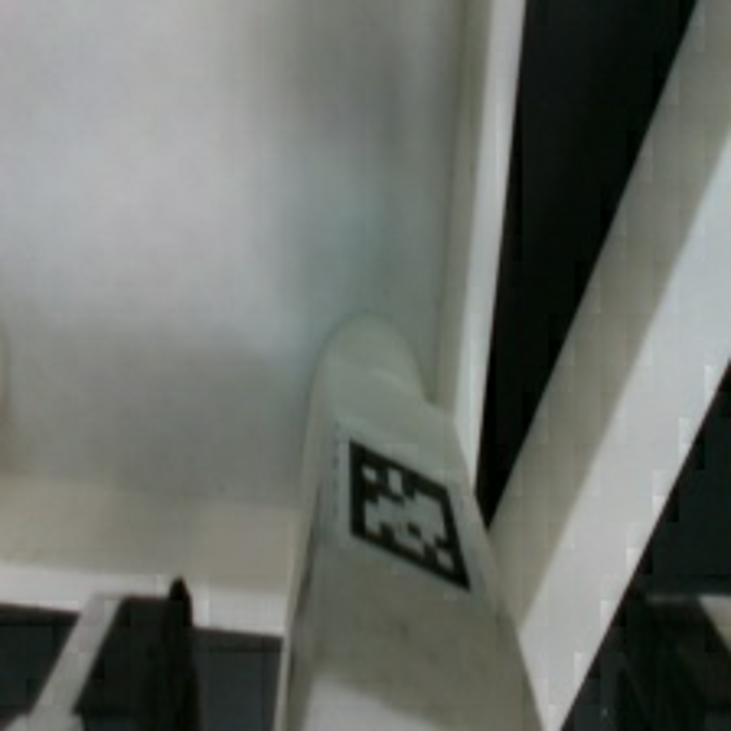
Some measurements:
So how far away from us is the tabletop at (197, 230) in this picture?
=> 13.9 cm
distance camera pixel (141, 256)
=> 14.0 cm
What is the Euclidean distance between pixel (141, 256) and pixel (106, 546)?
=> 4.4 cm
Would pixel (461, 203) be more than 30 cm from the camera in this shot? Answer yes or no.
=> no
